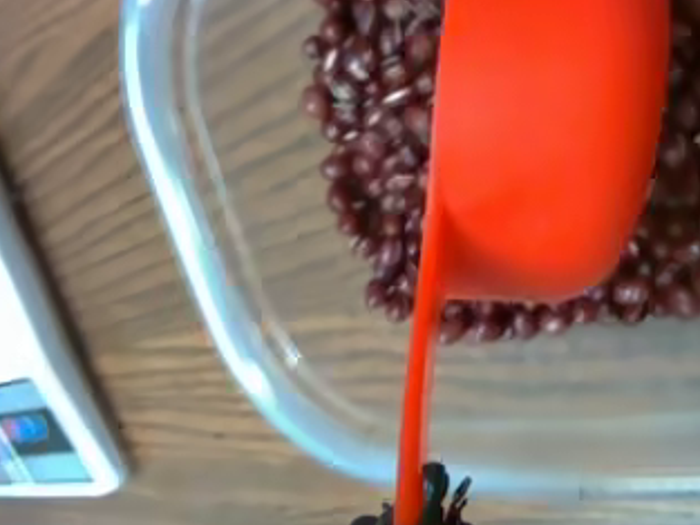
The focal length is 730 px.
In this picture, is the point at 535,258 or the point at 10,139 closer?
the point at 535,258

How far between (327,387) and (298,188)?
0.225ft

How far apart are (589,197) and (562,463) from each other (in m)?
0.12

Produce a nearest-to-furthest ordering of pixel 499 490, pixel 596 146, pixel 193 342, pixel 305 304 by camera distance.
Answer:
1. pixel 596 146
2. pixel 499 490
3. pixel 305 304
4. pixel 193 342

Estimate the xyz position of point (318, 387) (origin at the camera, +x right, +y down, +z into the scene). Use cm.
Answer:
(-1.0, 4.3, 25.1)

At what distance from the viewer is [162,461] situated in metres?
0.32

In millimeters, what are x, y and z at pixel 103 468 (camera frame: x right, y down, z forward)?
(-106, 90, 325)

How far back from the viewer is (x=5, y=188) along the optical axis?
328 mm

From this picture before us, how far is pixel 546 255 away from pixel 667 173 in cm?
4.1

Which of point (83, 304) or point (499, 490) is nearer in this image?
point (499, 490)

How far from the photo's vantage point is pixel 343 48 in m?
0.16

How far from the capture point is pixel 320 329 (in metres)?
0.24

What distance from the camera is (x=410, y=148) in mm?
157

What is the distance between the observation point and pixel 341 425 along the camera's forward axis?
9.83 inches

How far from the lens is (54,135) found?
29.9 centimetres

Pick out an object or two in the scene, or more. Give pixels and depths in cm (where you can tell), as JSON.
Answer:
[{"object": "clear plastic tub", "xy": [251, 360]}, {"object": "orange-red scoop", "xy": [542, 106], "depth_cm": 9.8}]

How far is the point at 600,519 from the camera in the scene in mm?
198

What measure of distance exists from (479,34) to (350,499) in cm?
19.8
